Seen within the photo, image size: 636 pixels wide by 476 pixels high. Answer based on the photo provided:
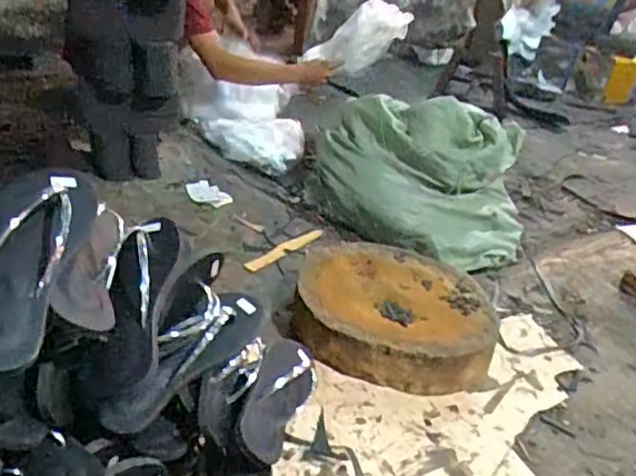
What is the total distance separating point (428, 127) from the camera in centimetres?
140.5

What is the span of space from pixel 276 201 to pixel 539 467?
899 mm

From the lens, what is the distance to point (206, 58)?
184.5cm

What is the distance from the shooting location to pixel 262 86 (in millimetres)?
1904

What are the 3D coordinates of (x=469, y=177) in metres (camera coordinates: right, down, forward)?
(0.361, -0.144, 1.472)

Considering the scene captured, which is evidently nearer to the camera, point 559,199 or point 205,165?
point 205,165

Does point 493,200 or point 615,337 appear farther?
point 493,200

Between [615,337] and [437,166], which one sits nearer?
[615,337]

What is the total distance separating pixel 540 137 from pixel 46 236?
6.570 ft

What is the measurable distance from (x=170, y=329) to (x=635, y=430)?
75.9cm

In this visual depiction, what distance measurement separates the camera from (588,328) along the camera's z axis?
1.24m

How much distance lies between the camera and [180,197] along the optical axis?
57.01 inches

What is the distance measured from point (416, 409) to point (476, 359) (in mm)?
136

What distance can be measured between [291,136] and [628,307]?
103.7cm

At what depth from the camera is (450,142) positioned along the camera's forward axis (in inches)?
55.46

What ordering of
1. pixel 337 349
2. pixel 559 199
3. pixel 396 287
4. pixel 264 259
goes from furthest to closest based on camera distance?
pixel 559 199, pixel 264 259, pixel 396 287, pixel 337 349

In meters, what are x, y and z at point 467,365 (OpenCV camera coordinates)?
(0.240, 0.205, 0.996)

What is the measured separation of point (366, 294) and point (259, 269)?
0.876ft

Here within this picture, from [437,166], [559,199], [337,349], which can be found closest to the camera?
[337,349]

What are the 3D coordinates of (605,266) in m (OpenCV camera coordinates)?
(0.686, 0.068, 1.478)

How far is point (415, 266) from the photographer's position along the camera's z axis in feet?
3.93

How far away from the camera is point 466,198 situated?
150.4 cm

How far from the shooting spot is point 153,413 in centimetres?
69.7
